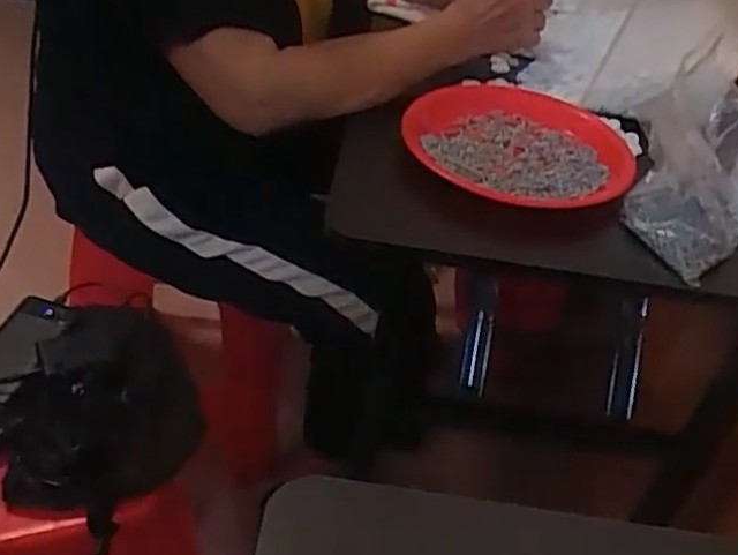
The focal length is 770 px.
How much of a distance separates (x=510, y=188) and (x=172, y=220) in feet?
1.432

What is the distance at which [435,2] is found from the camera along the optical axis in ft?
3.489

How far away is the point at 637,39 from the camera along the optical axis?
0.864 meters

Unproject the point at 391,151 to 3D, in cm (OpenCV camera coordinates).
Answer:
(2.3, -13.0, 79.6)

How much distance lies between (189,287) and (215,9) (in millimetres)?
381

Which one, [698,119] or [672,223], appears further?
[698,119]

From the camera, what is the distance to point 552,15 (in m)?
1.192

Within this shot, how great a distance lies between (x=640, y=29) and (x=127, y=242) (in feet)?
2.246

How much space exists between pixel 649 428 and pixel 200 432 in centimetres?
50.9

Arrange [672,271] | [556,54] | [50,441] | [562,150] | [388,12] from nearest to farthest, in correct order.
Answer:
[672,271] → [50,441] → [562,150] → [556,54] → [388,12]

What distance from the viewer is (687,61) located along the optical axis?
69.2cm

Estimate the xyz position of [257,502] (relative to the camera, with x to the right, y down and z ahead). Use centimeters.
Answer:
(-18.3, 36.9, 125.9)

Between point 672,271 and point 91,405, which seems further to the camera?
point 91,405

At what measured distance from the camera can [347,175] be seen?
0.853m

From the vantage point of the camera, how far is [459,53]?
0.991 metres

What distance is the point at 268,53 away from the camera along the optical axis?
81.5cm

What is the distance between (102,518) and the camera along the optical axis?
731 millimetres

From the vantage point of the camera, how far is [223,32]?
2.600 feet

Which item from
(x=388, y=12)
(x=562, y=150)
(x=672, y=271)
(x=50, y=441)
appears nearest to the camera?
(x=672, y=271)

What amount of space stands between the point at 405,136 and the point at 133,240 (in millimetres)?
416

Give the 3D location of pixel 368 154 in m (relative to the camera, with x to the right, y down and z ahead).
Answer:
(-0.001, -0.132, 0.820)

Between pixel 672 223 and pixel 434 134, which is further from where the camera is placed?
pixel 434 134

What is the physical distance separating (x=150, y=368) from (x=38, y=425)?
0.128 metres
